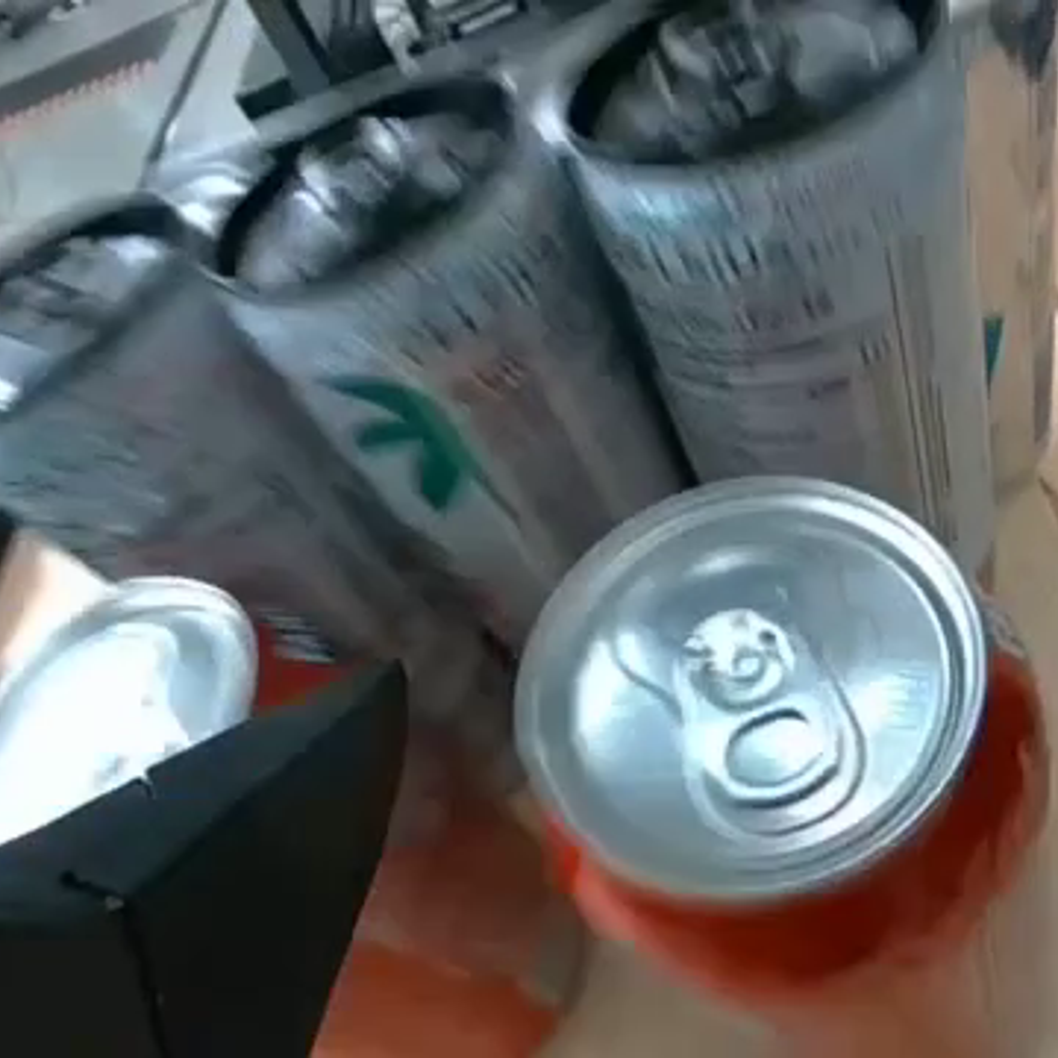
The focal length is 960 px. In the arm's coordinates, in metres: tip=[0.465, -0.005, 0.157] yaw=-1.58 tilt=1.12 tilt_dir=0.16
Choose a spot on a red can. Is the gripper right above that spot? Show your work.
Red can: at (756, 706)
Going straight down, the gripper lands at: (728, 703)
Error right in the image ≈ 0.004 m
Error up in the image ≈ -0.002 m
Image right, in the arm's axes = (cos(yaw), sin(yaw)) = (cos(-1.58), sin(-1.58)) = (-0.009, -1.000)
Image up, in the arm's axes = (-sin(yaw), cos(yaw)) = (1.000, -0.009)
Move = error right × image right + error up × image up = 0.004 × (-0.009, -1.000) + (-0.002) × (1.000, -0.009) = (-0.002, -0.004) m
New position = tip + move = (0.465, -0.005) + (-0.002, -0.004) = (0.463, -0.009) m
Length of the move = √((-0.002)² + (-0.004)²) = 0.004 m
Lined up (within 0.02 m)? 0.004 < 0.02, so yes
